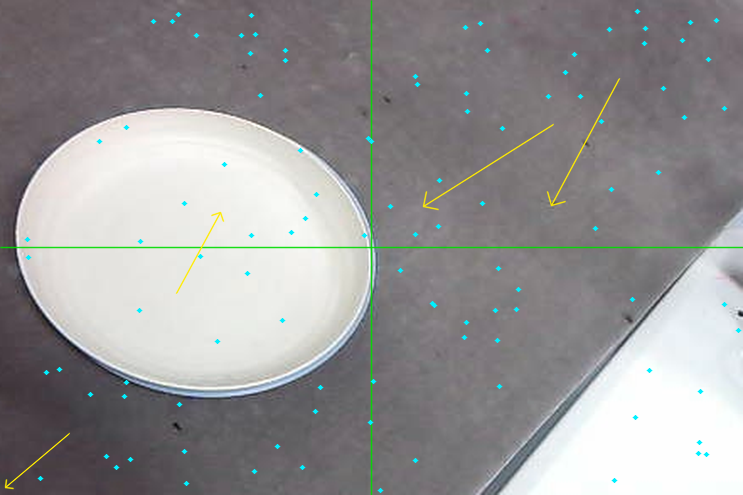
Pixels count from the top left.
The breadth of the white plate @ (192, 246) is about 8.3 inches.
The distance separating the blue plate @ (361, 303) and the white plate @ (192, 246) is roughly 4.5 inches.
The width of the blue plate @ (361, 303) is 8.3 inches.
